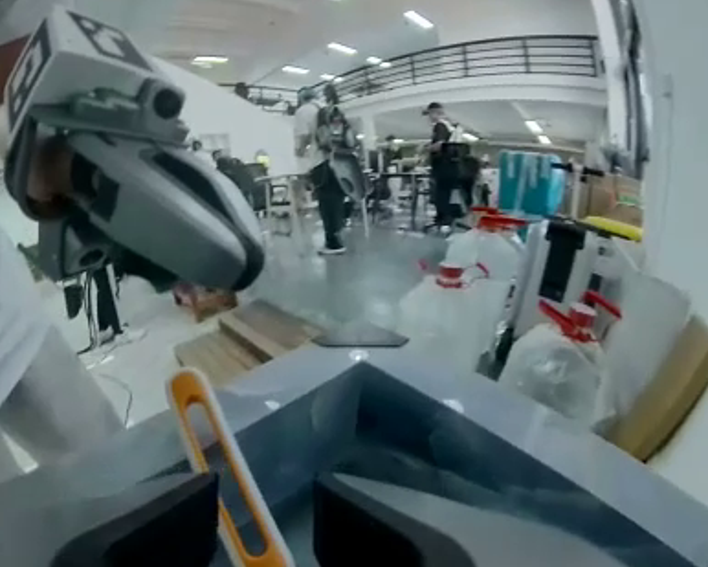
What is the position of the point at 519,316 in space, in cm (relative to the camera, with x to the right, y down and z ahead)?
(61.8, 9.9, 102.0)

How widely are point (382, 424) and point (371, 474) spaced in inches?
2.22

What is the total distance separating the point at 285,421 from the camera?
0.535 feet

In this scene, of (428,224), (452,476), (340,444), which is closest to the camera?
(452,476)

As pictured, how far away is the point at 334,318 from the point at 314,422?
1.47m

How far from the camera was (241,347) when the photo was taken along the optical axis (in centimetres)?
149.0

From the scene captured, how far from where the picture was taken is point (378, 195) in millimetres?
4432

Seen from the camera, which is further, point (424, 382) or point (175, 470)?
point (424, 382)

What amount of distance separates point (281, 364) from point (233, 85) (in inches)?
233.81

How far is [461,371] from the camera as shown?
0.684 ft

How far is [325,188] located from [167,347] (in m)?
1.88

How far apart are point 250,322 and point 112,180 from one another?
1699 millimetres

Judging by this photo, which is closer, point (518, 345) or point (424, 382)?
point (424, 382)

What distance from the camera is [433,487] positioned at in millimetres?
187

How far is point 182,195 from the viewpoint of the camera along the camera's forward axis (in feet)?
0.33

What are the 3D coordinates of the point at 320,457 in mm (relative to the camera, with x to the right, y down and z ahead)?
(-22, 147, 206)

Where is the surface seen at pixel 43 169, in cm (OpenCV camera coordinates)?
(-15.1, -7.2, 8.5)

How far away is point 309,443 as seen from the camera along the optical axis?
0.19m

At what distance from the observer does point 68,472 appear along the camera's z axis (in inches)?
3.08

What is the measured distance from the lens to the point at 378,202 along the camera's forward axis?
14.557 ft

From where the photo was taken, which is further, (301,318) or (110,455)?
(301,318)

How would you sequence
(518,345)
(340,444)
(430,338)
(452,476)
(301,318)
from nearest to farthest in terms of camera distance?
(452,476), (340,444), (518,345), (430,338), (301,318)

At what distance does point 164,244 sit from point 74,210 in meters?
0.09
